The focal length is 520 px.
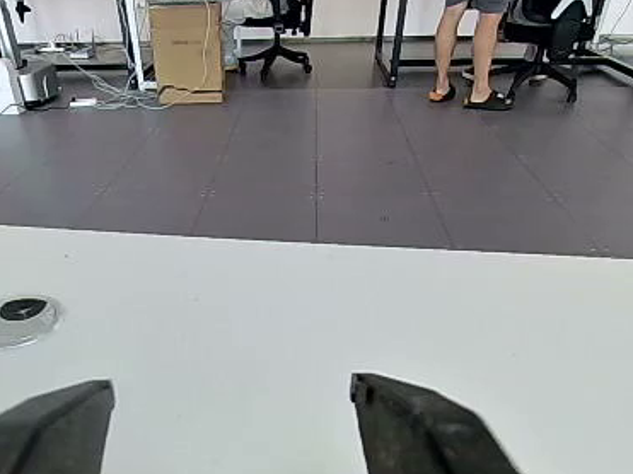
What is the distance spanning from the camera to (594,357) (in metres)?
0.276

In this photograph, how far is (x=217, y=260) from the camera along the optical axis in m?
0.348

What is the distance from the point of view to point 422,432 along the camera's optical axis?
0.070 m

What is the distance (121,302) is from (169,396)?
3.52 inches

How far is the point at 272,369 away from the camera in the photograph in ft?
0.843

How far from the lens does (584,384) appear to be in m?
0.259

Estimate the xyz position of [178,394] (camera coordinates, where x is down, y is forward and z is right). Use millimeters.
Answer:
(76, 238, -67)

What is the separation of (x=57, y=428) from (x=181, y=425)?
0.167 meters

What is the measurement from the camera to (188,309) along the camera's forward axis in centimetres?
29.9

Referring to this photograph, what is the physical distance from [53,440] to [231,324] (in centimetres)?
22.4

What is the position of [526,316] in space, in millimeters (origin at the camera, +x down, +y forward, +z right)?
(45, 302, 115)

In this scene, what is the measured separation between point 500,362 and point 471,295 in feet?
0.182

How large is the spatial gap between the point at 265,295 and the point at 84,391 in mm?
230

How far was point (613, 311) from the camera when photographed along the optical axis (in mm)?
309

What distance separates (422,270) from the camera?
0.339 metres

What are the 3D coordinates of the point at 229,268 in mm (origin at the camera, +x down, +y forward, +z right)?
(20, 337, -57)

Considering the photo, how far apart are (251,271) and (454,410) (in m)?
0.268

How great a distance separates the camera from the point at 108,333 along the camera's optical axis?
0.908ft
